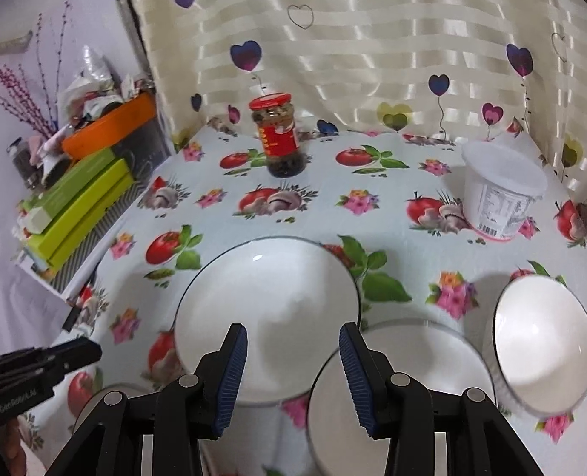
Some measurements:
[INFO] camera-to-spot at <229, 185> distance: 455mm
[INFO] distance the spot at <229, 185> to the spot at <509, 346>: 468mm
[INFO] distance camera to the spot at <369, 239>: 294mm
[INFO] range delta the spot at <438, 178> minus the spot at <509, 346>: 197mm
[INFO] lens-to-spot at <259, 45> distance: 387mm
[INFO] depth of the spot at <318, 335>: 223mm
